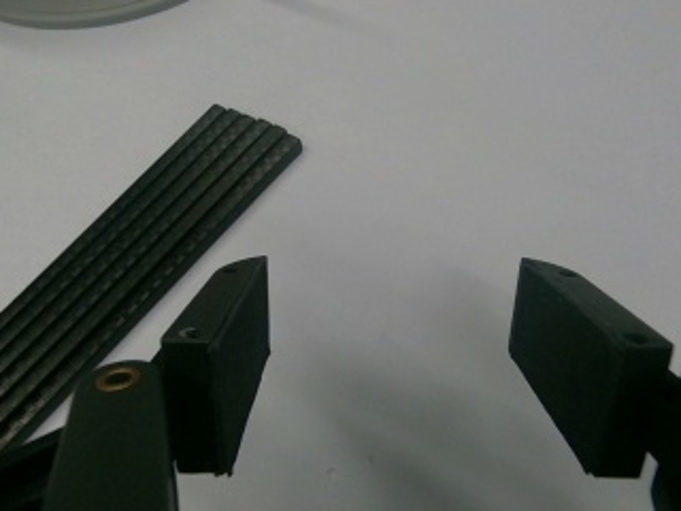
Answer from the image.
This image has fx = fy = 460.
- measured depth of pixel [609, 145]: 16.4 centimeters.
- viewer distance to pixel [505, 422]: 12.1 centimeters.
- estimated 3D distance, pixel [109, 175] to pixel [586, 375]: 16.2 centimeters.
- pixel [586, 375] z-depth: 7.2 centimeters.
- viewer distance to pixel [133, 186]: 15.9 centimeters.
